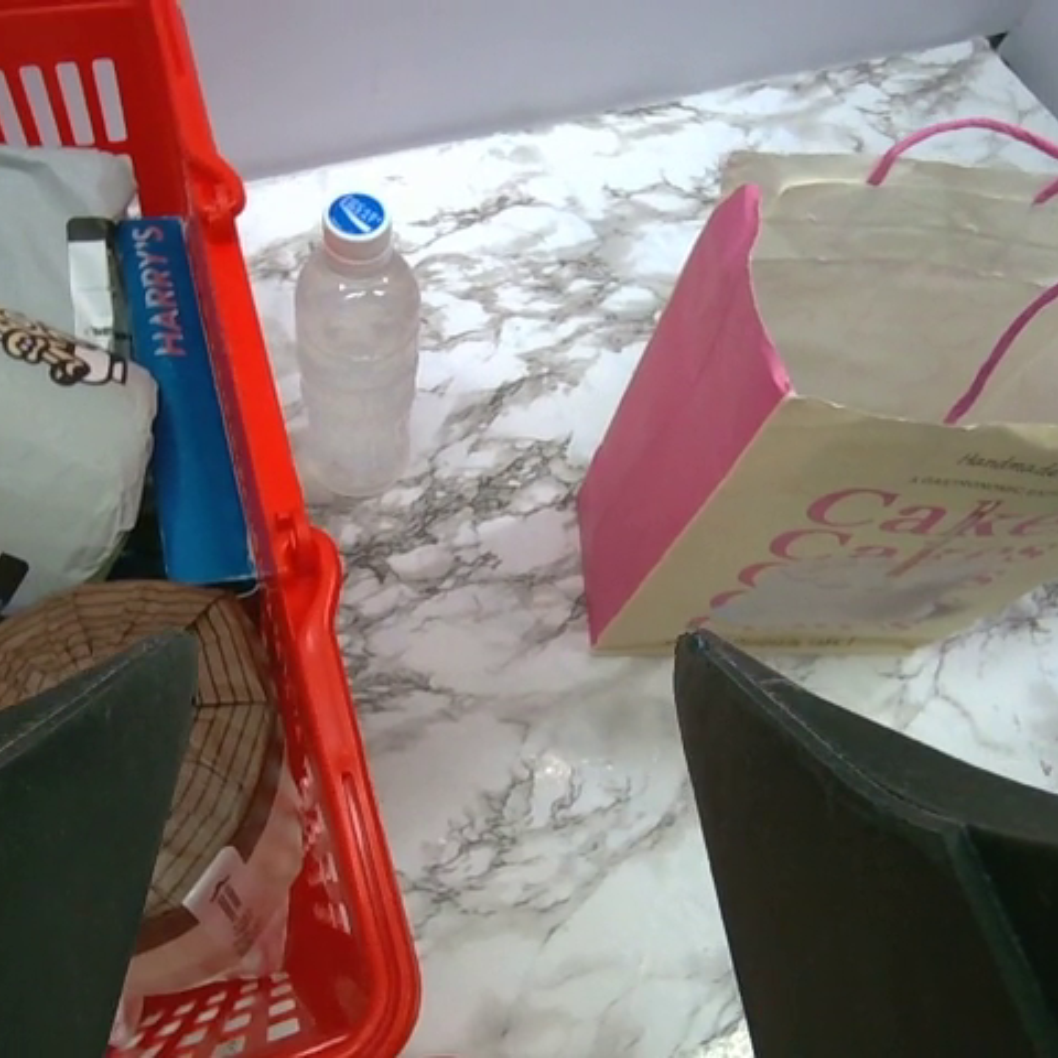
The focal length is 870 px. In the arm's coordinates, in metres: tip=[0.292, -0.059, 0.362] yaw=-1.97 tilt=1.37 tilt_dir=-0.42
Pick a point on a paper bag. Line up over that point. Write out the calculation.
Paper bag: pixel (754, 483)
Where the gripper would land: (390, 884)
Offset right in the picture ≈ 0.130 m
Offset up in the picture ≈ 0.120 m
Picture right, in the arm's axes = (cos(yaw), sin(yaw)) = (cos(-1.97), sin(-1.97)) = (-0.389, -0.921)
Picture up, in the arm's axes = (-sin(yaw), cos(yaw)) = (0.921, -0.389)
Move = offset right × picture right + offset up × picture up = 0.130 × (-0.389, -0.921) + 0.120 × (0.921, -0.389) = (0.060, -0.166) m
Target = tip + move = (0.292, -0.059) + (0.060, -0.166) = (0.352, -0.225) m
Distance to move = √(0.060² + (-0.166)²) = 0.177 m
Lined up already (within 0.02 m)? 0.177 ≥ 0.02, so no
